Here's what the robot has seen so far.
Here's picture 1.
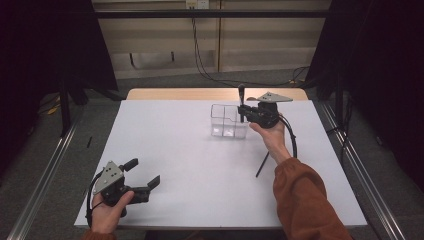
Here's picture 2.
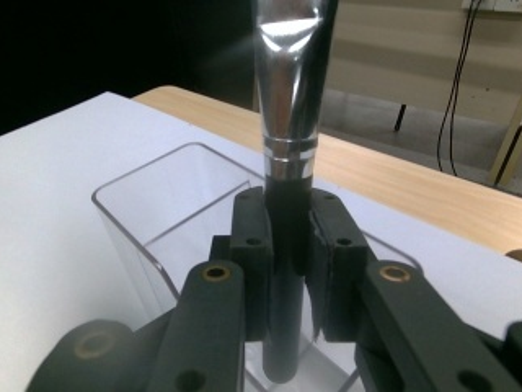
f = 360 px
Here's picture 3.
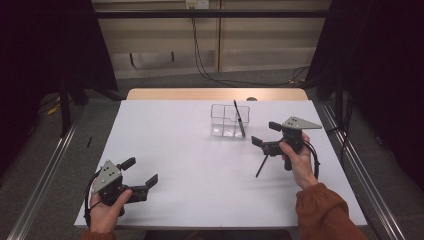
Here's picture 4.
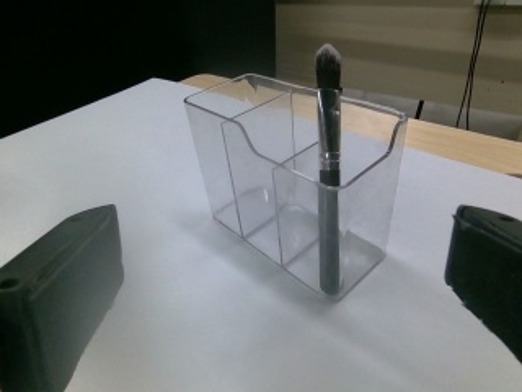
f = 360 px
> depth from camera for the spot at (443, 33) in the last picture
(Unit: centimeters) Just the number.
121.7
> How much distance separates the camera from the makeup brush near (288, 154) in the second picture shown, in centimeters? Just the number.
7.3
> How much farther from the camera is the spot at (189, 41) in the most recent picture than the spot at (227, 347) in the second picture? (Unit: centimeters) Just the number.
96.3
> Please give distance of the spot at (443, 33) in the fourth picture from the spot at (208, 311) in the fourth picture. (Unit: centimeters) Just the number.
134.8
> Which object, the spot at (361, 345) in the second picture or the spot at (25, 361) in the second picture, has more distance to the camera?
spot at (25, 361) in the second picture
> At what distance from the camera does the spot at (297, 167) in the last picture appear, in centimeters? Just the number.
20.3
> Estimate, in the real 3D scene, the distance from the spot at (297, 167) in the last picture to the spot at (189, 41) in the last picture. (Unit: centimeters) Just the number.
94.2
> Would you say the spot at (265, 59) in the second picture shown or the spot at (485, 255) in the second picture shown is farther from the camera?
spot at (485, 255) in the second picture shown
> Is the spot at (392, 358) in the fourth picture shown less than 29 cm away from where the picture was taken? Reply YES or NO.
YES.
